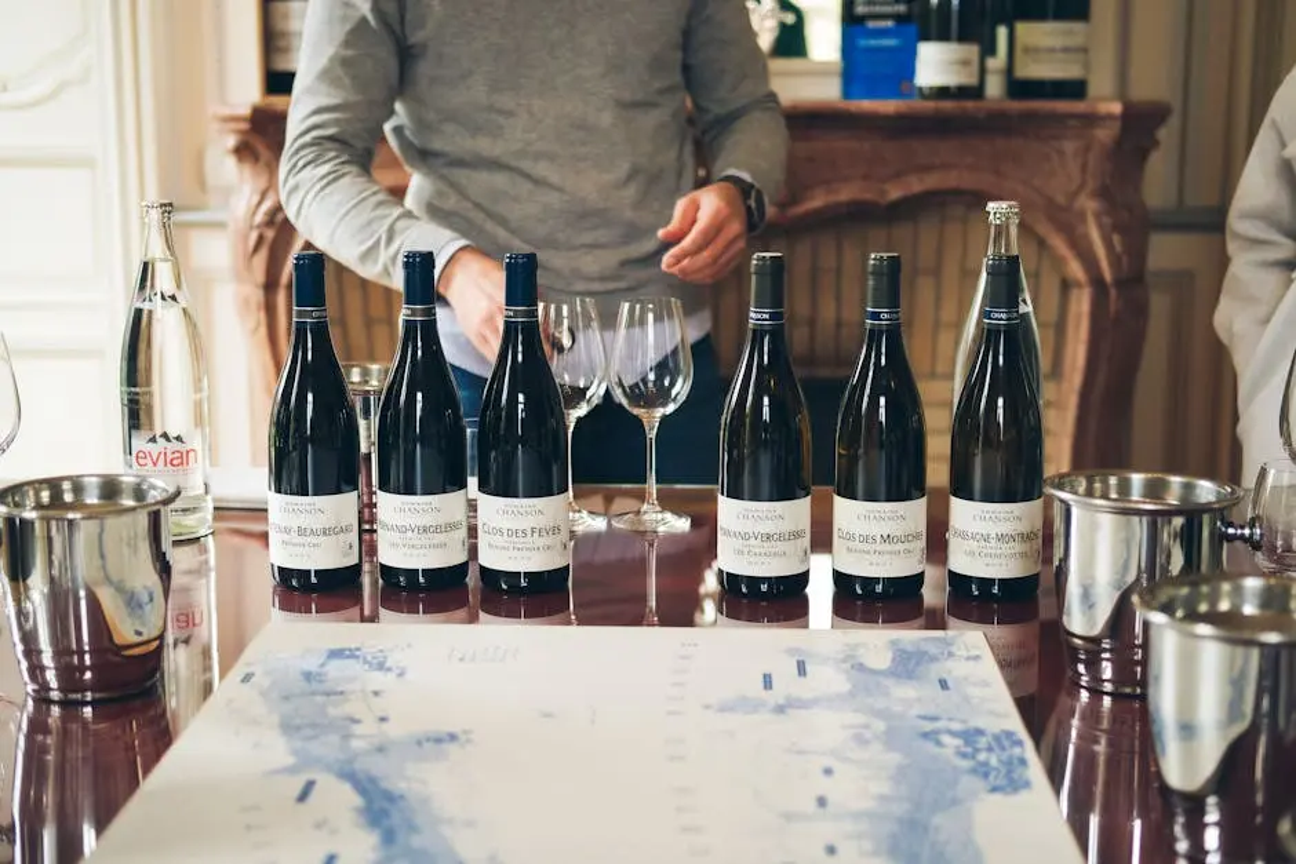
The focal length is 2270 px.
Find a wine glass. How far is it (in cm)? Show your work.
Position in the image: (576, 378)
Edge pixels: (571, 298), (585, 529)
Size in pixels = √((585 − 571)² + (529 − 298)²) = 231 px
Actual size ≈ 22.0 cm
Distance = focal length × actual size ÷ size in pixels = 2270 × 22.0 ÷ 231 = 216.2 cm
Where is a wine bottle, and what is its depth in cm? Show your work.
Position in the image: (765, 454)
Edge pixels: (763, 594), (768, 252)
Size in pixels = √((768 − 763)² + (594 − 252)²) = 342 px
Actual size ≈ 29.7 cm
Distance = focal length × actual size ÷ size in pixels = 2270 × 29.7 ÷ 342 = 197.1 cm
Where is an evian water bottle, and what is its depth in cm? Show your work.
Position in the image: (166, 381)
Edge pixels: (149, 201), (182, 538)
Size in pixels = √((182 − 149)² + (538 − 201)²) = 339 px
Actual size ≈ 32.6 cm
Distance = focal length × actual size ÷ size in pixels = 2270 × 32.6 ÷ 339 = 218.3 cm
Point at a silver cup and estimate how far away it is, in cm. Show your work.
Position in the image: (1127, 560)
Edge pixels: (1071, 675), (1171, 474)
Size in pixels = √((1171 − 1071)² + (675 − 474)²) = 225 px
Actual size ≈ 17.2 cm
Distance = focal length × actual size ÷ size in pixels = 2270 × 17.2 ÷ 225 = 173.5 cm
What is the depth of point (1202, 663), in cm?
148.0
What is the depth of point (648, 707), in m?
1.637
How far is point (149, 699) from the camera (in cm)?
171.9
